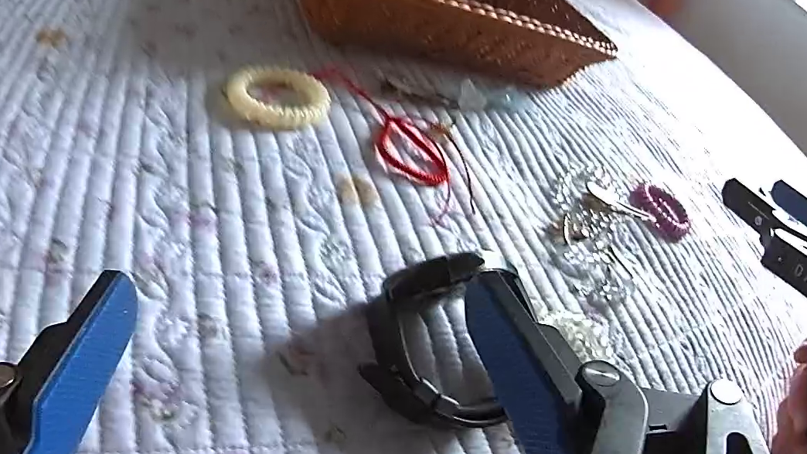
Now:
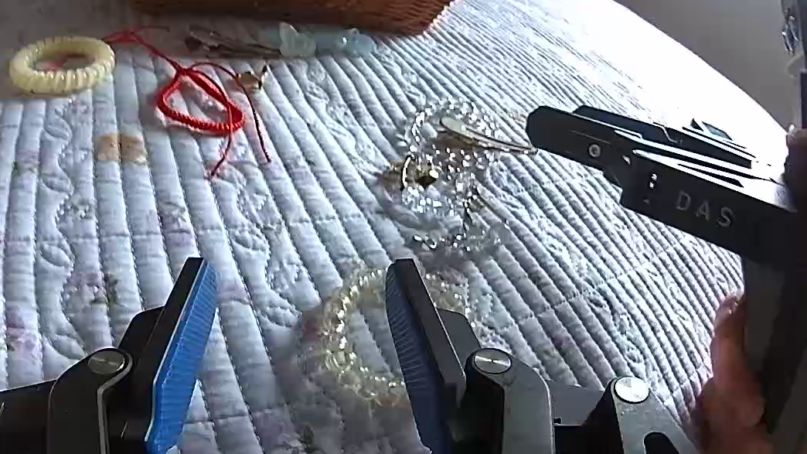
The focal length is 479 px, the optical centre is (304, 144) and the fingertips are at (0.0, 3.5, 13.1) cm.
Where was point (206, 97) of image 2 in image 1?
[412, 145]
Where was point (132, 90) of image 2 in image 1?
[349, 132]
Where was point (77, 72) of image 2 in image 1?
[304, 110]
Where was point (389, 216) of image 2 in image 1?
[556, 267]
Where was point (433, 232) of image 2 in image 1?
[584, 281]
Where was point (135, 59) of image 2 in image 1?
[340, 97]
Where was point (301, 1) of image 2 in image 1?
[467, 52]
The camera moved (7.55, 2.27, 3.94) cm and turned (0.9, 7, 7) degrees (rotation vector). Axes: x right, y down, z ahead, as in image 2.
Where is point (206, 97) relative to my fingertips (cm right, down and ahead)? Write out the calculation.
Match in image 1: (412, 145)
Lens distortion: small
Without the rotation = (412, 145) rotated by (-0.9, -7, -7) degrees = (352, 143)
Disparity in x = 352 − 206 = 146 px
Pixels from centre = 352 − 304 = 48 px
Depth = (focal length × move right − pixels from centre × move ahead) / disparity = (479 × 7.55 − 48 × 3.94) / 146 = (3616.45 − 189.12) / 146 = 3427.33 / 146 = 23.5 cm
Right of the camera = (x − centre x) × depth / focal length = (206 − 304) × 23.5 / 479 = -4.8 cm
Down from the camera = (y − centre y) × depth / focal length = (97 − 144) × 23.5 / 479 = -2.3 cm
From the fingertips = (right, down, depth) − fingertips = (-4.8, -2.3, 23.5) − (0.0, 3.5, 13.1) = (-4.8, -5.8, 10.4) cm
Between the fingers? no
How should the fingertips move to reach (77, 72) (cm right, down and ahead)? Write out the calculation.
Match in image 1: (304, 110)
Lens distortion: too large to triangulate
Depth ≈ 20.7 cm
Right of the camera ≈ -10.8 cm
Down from the camera ≈ -3.4 cm
From the fingertips = (right, down, depth) − fingertips = (-10.8, -3.4, 20.7) − (0.0, 3.5, 13.1) = (-10.8, -6.9, 7.6) cm
Between the fingers? no
